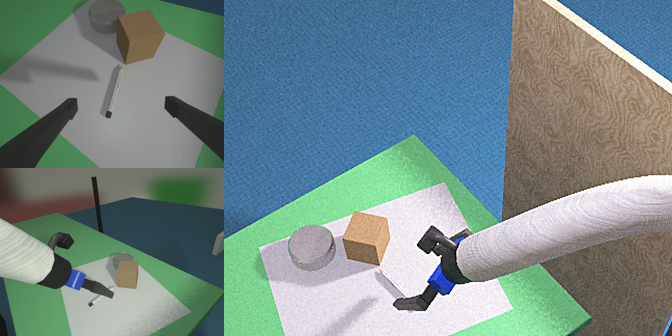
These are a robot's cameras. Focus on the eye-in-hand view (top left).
Question: From this vantage point, how far off is the can at (105, 15)? Use mm. No need to be exact.
Answer: 269

Question: How far away from the viewer does the box at (138, 36) sit? Use mm. No need to be exact.
Answer: 203

Question: If I'm looking through this camera, how far away is the pencil at (114, 93)? Use mm. No need to be exact.
Answer: 227

Question: For point (184, 40) and point (63, 96), which is farther from the camera?
Answer: point (184, 40)

Question: Judging from the image, how far is the box at (138, 36) from the can at (105, 15)? Use mm. No need to be exact.
Answer: 113

Question: Estimate, in the real 3D scene, the distance from point (184, 40) to the pencil at (114, 93). Use mm. No need to be exact.
Answer: 211

